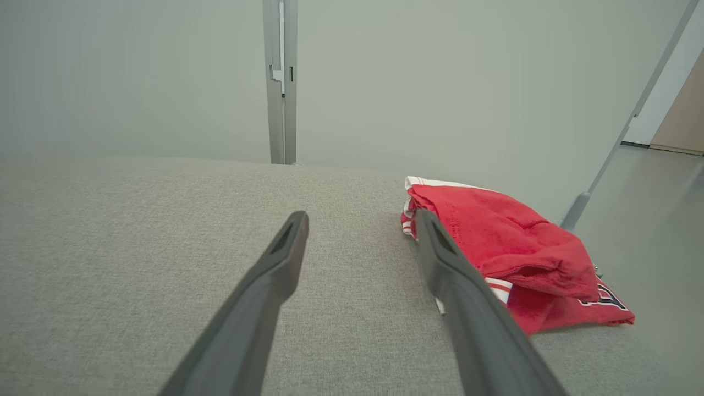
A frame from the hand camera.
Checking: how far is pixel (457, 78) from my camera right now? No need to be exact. 65 centimeters
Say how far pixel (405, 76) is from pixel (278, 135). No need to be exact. 34 centimeters
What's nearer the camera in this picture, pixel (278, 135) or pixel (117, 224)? pixel (117, 224)
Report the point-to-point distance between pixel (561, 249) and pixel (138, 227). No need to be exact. 41 centimeters
